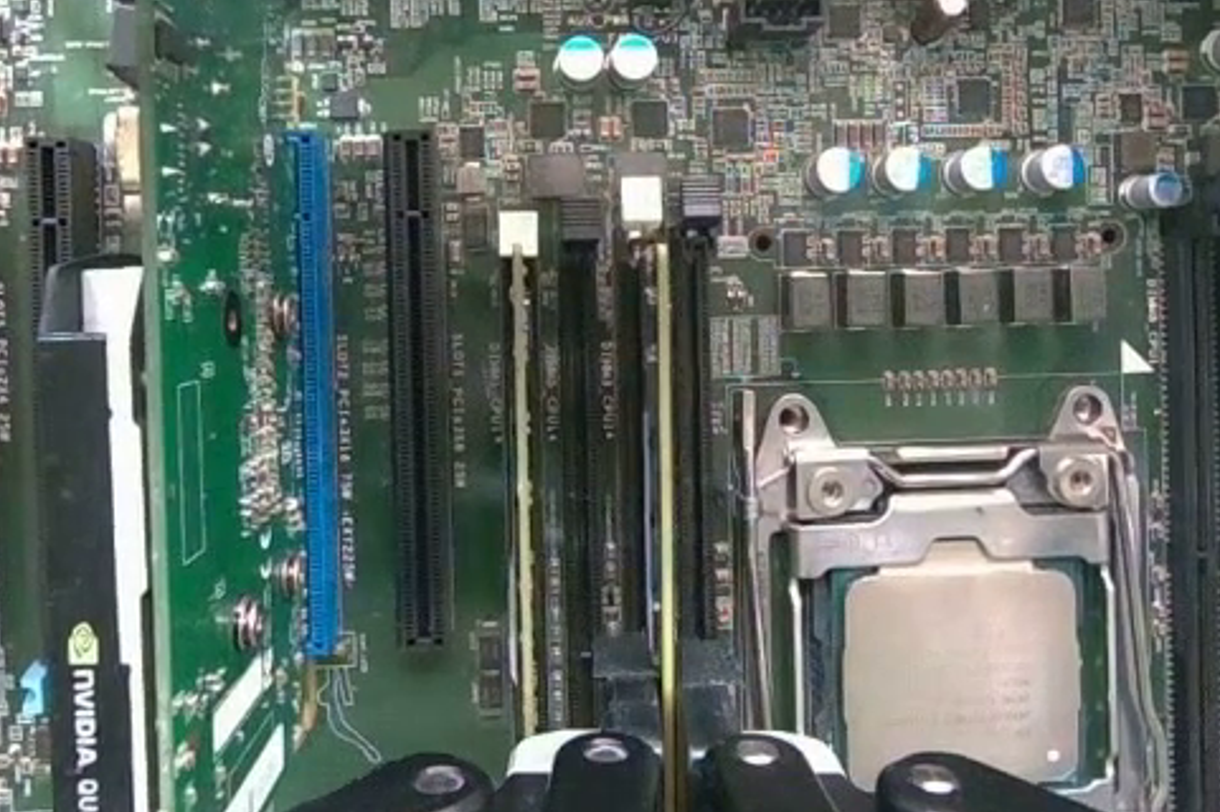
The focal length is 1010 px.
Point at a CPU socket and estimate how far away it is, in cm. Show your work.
Position in the image: (970, 650)
Edge pixels: (744, 609), (1145, 603)
Apparent span = sqrt((1145 - 744)^2 + (609 - 603)^2) = 401 px
Actual span ≈ 7.6 cm
Depth = focal length * actual span / apparent span = 1010 * 7.6 / 401 = 19.1 cm
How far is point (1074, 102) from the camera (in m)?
0.188
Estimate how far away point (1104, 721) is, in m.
0.184
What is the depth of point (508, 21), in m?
0.183
